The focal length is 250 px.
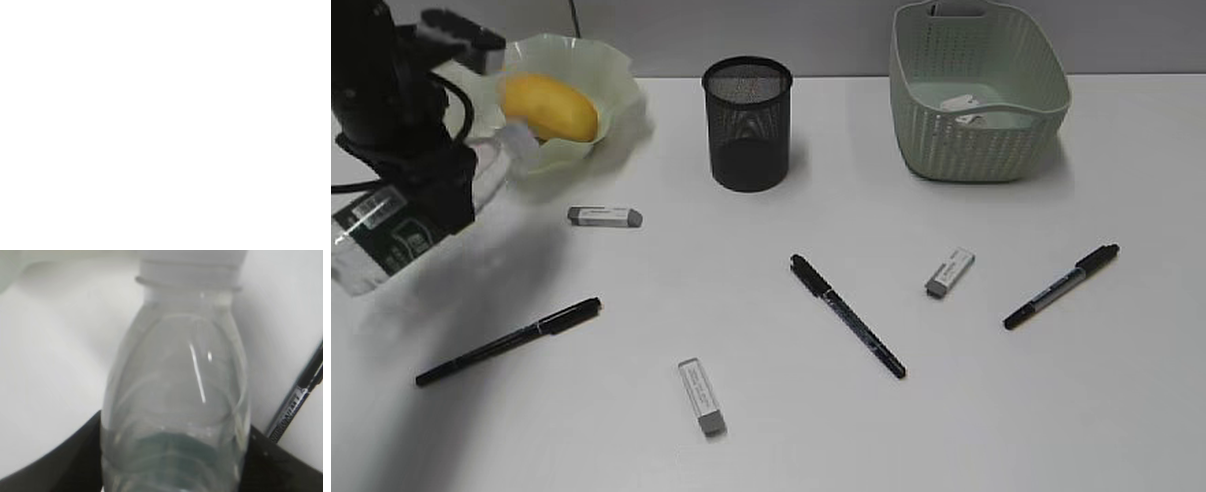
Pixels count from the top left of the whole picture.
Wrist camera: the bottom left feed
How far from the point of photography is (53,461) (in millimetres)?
76

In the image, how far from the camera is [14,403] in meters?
0.210

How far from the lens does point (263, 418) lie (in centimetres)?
19.9

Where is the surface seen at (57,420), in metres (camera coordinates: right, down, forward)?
(-0.088, 0.050, 0.212)

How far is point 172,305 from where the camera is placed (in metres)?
0.185

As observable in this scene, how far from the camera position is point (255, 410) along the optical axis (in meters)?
0.197

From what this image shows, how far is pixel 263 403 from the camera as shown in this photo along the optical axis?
195 millimetres

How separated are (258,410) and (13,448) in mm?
214

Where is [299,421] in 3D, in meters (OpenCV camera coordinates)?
(0.109, 0.047, 0.198)

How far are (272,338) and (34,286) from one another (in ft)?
0.571

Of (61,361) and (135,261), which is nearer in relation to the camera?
(135,261)

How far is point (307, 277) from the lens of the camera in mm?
165

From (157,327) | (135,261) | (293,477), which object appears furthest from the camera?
(157,327)

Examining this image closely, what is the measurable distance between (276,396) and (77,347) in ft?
0.515

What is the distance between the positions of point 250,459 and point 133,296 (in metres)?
0.131

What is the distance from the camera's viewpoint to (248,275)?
6.59 inches

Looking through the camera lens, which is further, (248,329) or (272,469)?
(248,329)

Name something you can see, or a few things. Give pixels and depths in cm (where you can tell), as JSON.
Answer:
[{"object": "clear bottle", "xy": [176, 381]}, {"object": "pen", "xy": [297, 396], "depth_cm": 18.5}]
